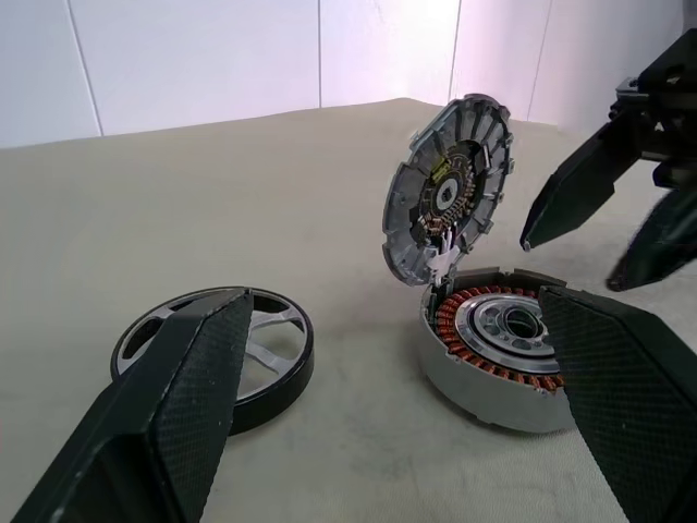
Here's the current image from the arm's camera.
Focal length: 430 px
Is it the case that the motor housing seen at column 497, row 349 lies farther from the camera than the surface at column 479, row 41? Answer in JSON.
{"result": false}
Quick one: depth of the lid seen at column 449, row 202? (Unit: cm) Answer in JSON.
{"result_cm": 19.8}
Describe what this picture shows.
A round motor-like part with copper-coloured windings and a raised cover sits on a beige surface near a black-rimmed spoked ring, with dark gripper fingers reaching in from the edges.
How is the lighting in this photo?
Bright and fairly even
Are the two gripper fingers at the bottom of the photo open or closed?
They are open, with a wide gap between them.
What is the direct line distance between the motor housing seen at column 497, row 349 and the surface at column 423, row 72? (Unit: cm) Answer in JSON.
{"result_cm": 84.4}
